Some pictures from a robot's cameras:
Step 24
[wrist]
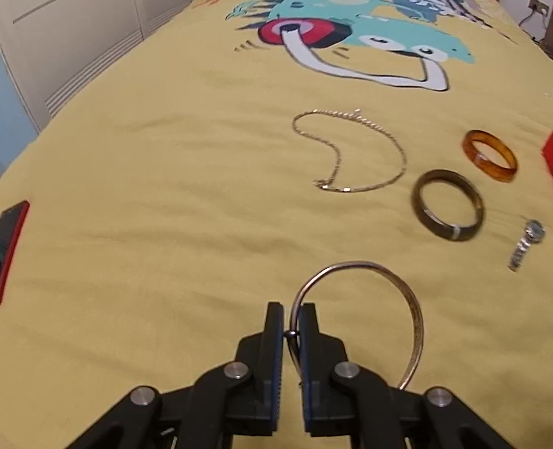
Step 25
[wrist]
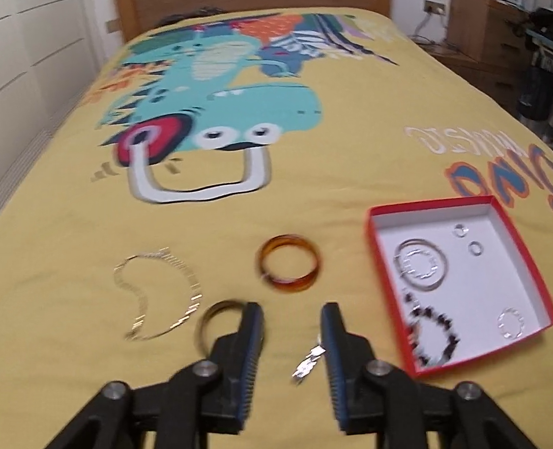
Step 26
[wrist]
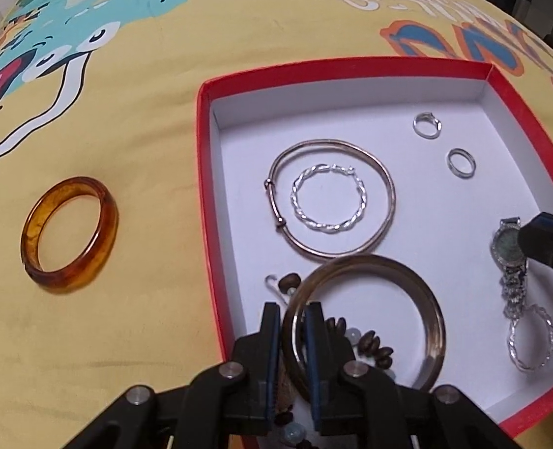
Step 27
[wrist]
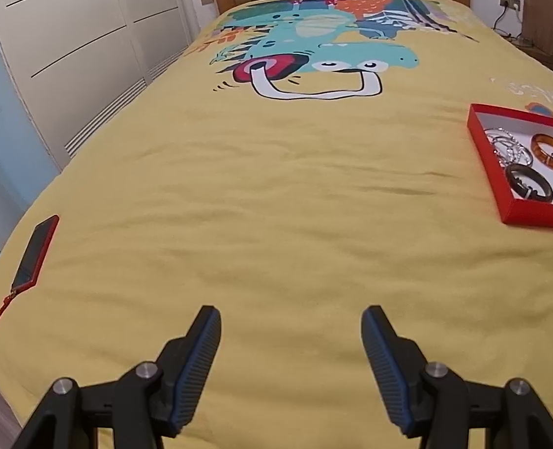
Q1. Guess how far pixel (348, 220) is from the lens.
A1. Close to 0.301 metres.

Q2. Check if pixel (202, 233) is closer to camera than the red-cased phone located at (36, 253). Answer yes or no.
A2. yes

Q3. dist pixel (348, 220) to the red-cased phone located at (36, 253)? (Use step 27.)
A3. Approximately 0.491 metres.

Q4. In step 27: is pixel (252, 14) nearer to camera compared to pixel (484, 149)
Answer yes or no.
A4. no

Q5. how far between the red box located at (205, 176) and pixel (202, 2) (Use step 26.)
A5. About 0.313 metres apart.

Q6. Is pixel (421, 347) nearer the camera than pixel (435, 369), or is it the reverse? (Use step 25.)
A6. Closer: pixel (435, 369)

